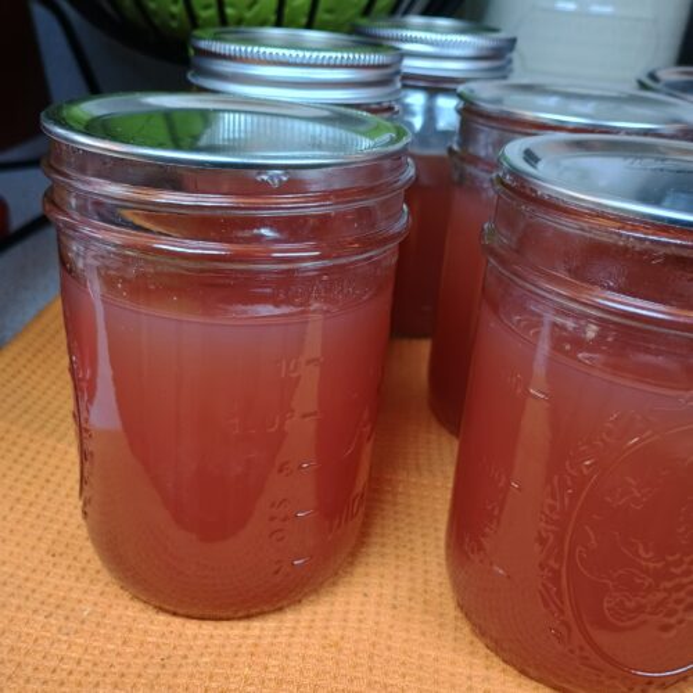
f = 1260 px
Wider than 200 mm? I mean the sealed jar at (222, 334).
no
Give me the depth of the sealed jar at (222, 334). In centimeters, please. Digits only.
28.9
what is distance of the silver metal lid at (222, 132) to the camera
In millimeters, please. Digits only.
304
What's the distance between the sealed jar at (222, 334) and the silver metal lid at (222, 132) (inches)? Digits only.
2.0
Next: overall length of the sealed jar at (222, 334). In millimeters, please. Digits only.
123
